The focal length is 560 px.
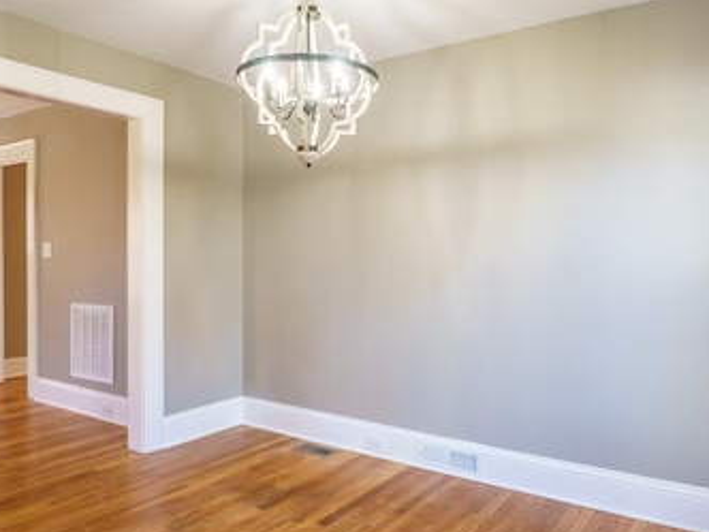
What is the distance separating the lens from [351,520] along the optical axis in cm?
268

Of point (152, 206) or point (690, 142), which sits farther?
point (152, 206)

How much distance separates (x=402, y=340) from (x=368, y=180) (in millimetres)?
1027

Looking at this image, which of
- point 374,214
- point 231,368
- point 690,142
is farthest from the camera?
point 231,368

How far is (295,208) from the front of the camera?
391 cm

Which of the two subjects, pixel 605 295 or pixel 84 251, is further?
pixel 84 251

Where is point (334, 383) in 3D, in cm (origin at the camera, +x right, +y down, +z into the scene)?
(-13, 78, 374)

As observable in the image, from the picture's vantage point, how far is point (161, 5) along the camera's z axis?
2802 millimetres

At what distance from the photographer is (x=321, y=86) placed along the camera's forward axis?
1.93 m

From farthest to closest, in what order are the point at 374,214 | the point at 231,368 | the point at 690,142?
the point at 231,368, the point at 374,214, the point at 690,142

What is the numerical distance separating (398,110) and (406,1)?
2.59ft

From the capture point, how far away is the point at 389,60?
11.4 feet

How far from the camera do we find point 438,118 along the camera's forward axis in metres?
3.27

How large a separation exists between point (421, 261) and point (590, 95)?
1272 millimetres

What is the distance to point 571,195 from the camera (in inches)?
110

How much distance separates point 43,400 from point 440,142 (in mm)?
3913

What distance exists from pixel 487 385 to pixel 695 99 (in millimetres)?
1745

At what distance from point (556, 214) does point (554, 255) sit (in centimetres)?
21

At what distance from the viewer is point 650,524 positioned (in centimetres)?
257

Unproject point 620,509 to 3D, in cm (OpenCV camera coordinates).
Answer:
(130, 118, 267)

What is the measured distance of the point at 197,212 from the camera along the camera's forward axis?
3.92 metres

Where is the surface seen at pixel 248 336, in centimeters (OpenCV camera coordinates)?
(-77, 52, 419)

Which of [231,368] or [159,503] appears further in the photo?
[231,368]
